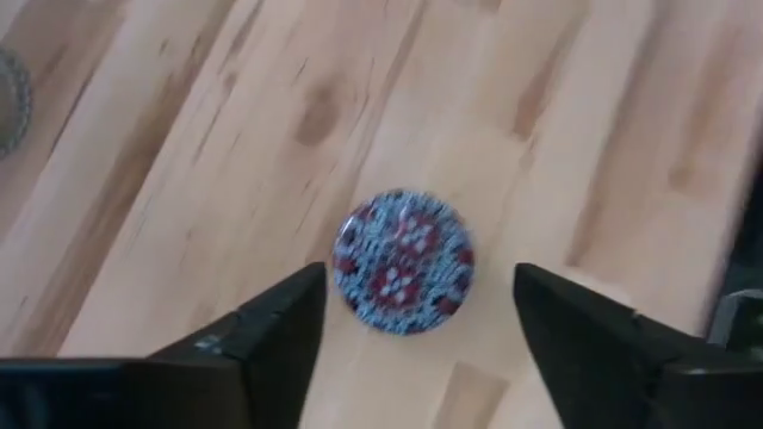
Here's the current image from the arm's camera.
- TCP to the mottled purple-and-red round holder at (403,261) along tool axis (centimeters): 4.9
